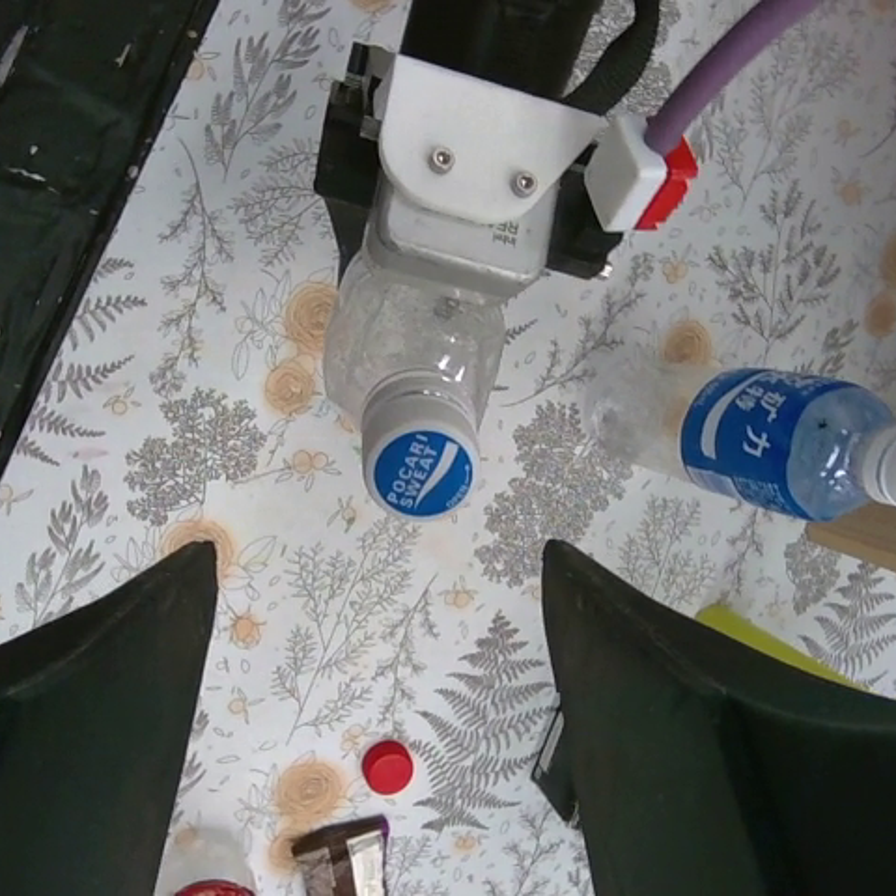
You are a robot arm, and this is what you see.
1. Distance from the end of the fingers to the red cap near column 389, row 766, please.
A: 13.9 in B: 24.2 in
A
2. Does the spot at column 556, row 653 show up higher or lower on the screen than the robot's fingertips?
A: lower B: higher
A
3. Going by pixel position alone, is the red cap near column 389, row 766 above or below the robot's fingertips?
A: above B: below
B
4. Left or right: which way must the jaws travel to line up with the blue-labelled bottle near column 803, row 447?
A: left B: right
B
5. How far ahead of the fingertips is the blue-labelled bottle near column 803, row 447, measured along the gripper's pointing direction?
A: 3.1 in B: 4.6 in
B
